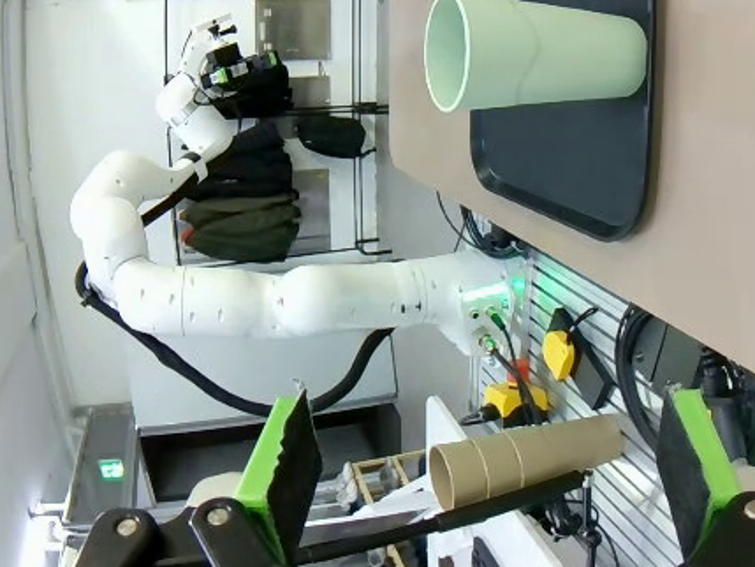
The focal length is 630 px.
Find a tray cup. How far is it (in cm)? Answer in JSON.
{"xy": [537, 51], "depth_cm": 42.5}
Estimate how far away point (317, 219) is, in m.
4.347
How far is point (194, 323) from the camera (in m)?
0.903
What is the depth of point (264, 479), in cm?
11.1
